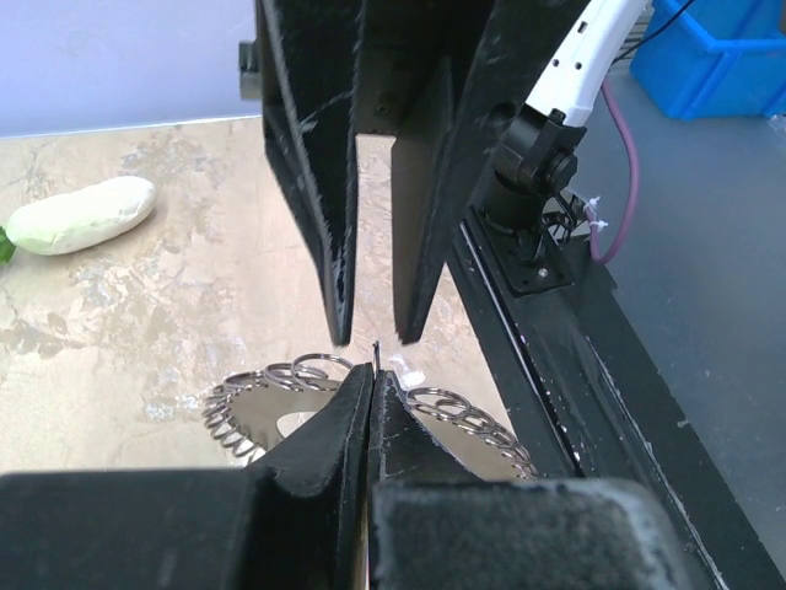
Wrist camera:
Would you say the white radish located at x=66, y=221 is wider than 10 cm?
No

